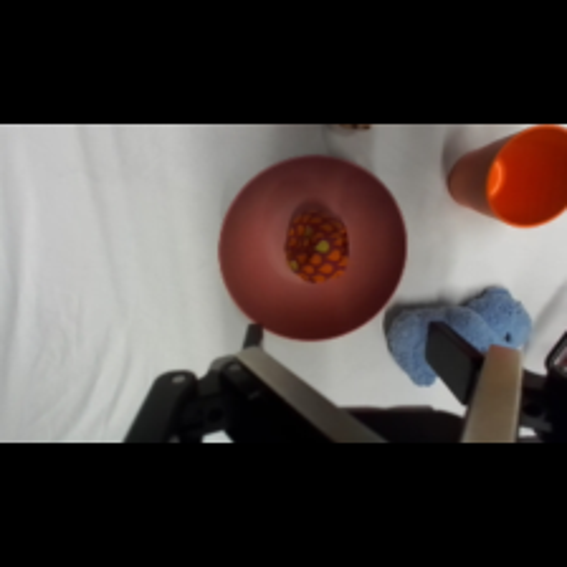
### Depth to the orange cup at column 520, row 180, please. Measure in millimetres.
around 293 millimetres

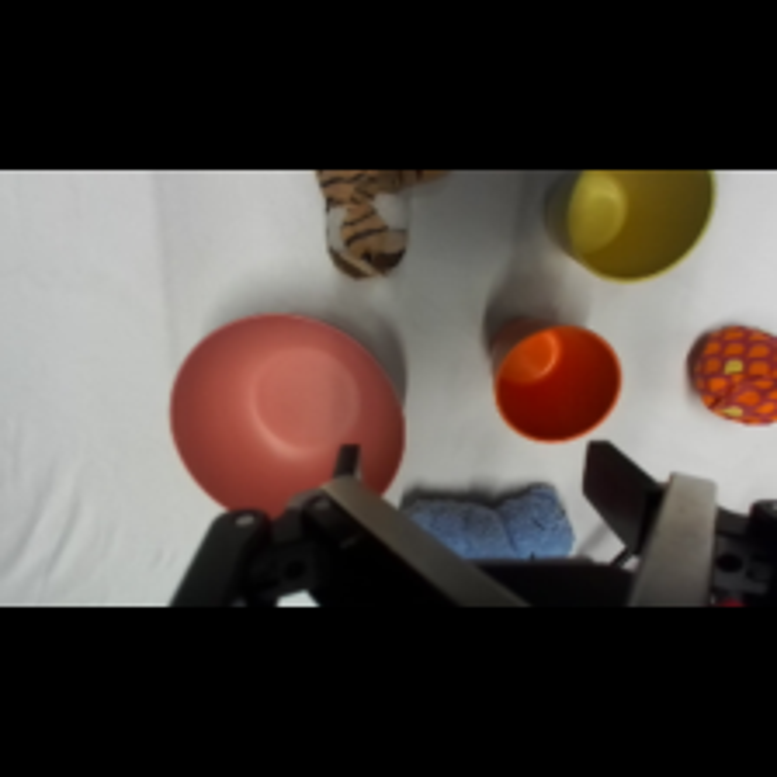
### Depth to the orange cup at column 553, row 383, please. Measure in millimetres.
around 325 millimetres

